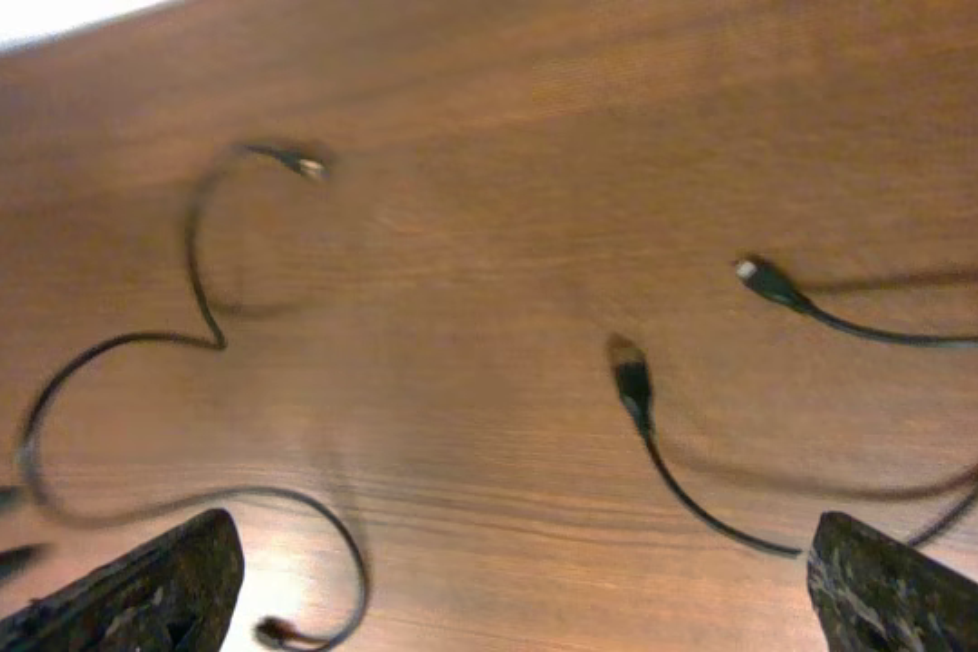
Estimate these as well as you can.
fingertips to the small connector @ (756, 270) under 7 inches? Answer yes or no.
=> no
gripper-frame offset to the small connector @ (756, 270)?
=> 5.1 inches to the right / 1.6 inches down / 9.9 inches forward
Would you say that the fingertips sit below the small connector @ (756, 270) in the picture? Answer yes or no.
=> yes
